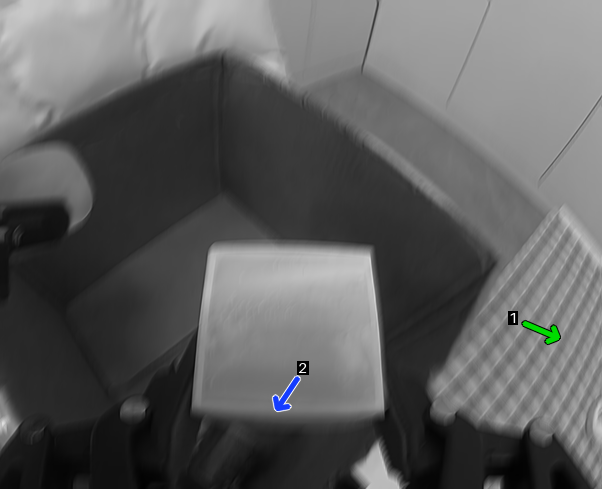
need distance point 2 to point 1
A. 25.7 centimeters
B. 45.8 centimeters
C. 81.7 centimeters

B. 45.8 centimeters

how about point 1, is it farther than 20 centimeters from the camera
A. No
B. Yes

B. Yes

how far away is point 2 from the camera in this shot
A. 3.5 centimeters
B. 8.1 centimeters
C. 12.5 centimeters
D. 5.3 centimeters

B. 8.1 centimeters

